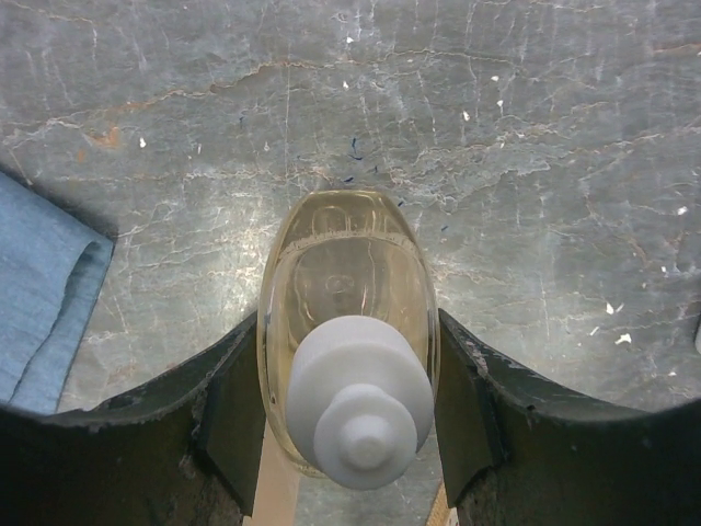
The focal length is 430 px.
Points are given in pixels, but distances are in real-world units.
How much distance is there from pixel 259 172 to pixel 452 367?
186mm

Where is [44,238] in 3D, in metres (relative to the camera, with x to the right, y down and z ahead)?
(-0.176, -0.013, 0.238)

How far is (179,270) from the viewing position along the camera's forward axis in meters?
0.265

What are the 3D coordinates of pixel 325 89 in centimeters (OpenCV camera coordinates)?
(-1.8, -9.9, 24.5)

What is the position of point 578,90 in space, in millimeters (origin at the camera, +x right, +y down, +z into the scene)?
(130, -101, 249)

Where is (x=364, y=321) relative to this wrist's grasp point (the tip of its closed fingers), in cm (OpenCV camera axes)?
(0.4, -0.5, -5.0)

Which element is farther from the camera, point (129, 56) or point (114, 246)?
point (114, 246)

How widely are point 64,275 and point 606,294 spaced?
13.13 inches

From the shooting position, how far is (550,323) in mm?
281

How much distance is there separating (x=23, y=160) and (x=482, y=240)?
0.913 ft

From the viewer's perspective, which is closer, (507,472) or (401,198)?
(507,472)

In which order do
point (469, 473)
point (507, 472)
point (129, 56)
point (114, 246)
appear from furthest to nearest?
point (114, 246), point (129, 56), point (469, 473), point (507, 472)

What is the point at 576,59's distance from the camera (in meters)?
0.245

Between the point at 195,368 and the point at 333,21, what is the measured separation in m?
0.214

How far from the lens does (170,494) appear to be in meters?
0.067

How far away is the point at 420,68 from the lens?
9.60 inches

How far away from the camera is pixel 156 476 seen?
6.1 centimetres

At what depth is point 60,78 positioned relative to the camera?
23.9 cm

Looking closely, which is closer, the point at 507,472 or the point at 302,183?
the point at 507,472

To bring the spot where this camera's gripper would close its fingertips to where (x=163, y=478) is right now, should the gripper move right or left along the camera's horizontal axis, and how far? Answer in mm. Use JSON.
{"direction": "left", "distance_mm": 26}

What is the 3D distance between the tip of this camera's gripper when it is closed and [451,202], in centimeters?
13.9

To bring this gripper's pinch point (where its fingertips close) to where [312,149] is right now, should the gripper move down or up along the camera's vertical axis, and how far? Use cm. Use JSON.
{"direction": "up", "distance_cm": 8.5}

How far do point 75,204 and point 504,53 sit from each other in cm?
26.8

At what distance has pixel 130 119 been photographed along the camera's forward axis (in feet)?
0.803

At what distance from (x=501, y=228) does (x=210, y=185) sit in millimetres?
179

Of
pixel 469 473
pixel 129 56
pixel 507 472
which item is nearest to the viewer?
pixel 507 472

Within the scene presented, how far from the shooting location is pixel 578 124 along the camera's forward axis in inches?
9.97
